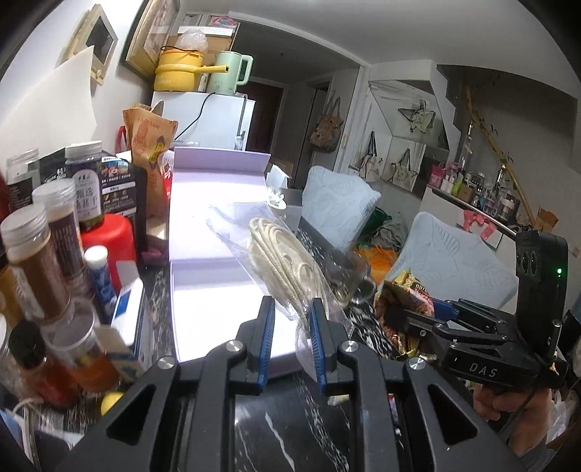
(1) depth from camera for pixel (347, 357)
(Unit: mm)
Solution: 72
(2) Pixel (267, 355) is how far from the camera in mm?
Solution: 80
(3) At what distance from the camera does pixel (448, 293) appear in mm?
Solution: 555
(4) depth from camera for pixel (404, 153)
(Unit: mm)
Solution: 2258
